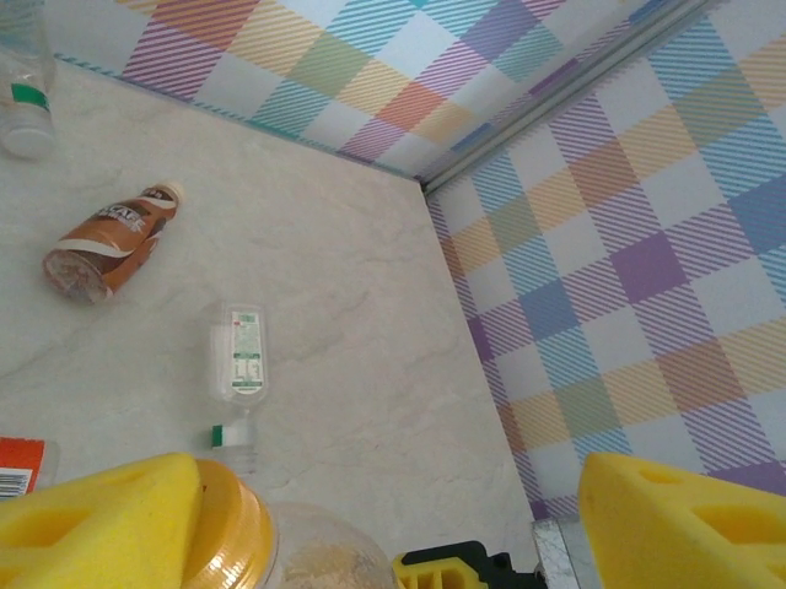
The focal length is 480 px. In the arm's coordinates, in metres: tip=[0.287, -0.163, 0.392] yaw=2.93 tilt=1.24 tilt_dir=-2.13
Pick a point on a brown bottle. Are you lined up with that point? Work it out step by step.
Brown bottle: pixel (111, 239)
Spot straight below the gripper: below the image
Gap right in the image ≈ -0.027 m
Gap up in the image ≈ 0.253 m
Image right, in the arm's axes = (cos(yaw), sin(yaw)) = (cos(2.93), sin(2.93)) = (-0.978, 0.210)
Image up, in the arm's axes = (-sin(yaw), cos(yaw)) = (-0.210, -0.978)
Move = gap right * image right + gap up * image up = -0.027 * (-0.978, 0.210) + 0.253 * (-0.210, -0.978) = (-0.027, -0.253) m
New position = tip + move = (0.287, -0.163) + (-0.027, -0.253) = (0.260, -0.416) m
Distance to move = sqrt((-0.027)^2 + (-0.253)^2) = 0.254 m
Lined up (within 0.02 m)? 0.254 >= 0.02, so no
